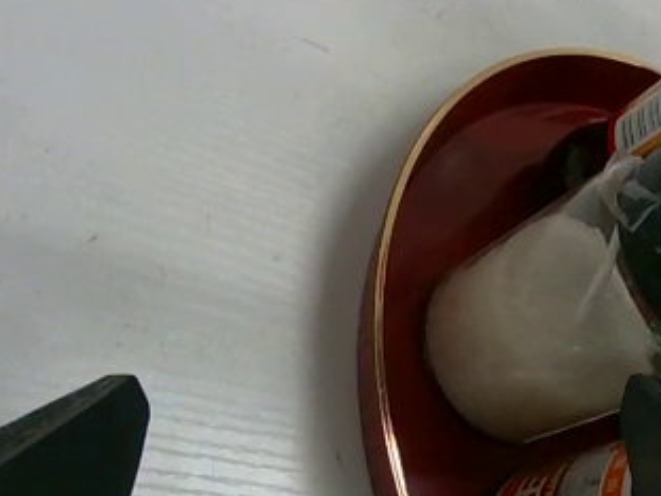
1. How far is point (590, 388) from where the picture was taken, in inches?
About 8.7 in from the camera.
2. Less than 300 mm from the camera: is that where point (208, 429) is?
yes
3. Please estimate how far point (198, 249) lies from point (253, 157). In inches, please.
That's roughly 1.5 in.
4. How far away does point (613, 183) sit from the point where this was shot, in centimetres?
I'd estimate 20.5 cm.
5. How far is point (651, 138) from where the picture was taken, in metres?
Around 0.266 m.
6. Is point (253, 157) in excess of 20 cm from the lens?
yes
